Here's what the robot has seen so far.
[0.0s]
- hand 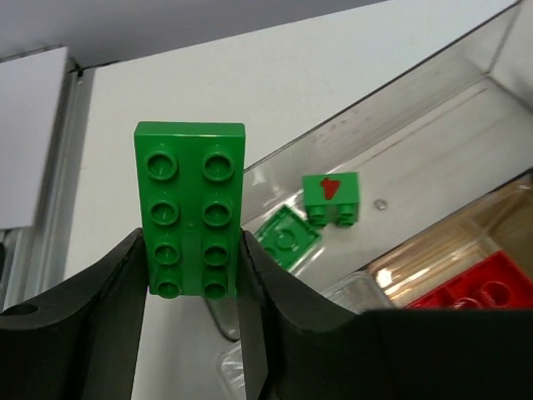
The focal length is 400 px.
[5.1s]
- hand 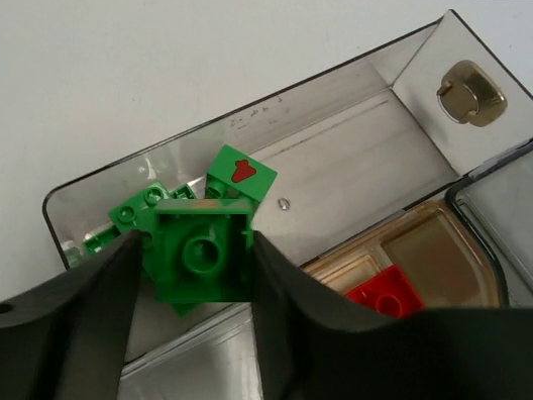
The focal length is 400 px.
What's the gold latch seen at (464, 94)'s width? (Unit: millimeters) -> 29
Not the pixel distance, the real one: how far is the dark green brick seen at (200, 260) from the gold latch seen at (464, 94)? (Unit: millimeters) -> 185
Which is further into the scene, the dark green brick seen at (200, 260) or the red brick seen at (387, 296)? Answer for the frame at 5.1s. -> red brick
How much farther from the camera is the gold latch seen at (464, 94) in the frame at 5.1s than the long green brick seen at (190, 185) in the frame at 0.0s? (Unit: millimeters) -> 100
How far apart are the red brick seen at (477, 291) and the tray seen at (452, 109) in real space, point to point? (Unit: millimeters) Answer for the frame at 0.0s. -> 124
